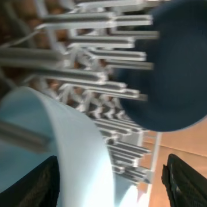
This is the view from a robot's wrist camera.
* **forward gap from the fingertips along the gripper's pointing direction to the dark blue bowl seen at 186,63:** 21.5 cm.
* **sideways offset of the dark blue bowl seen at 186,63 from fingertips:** Right 11.8 cm.
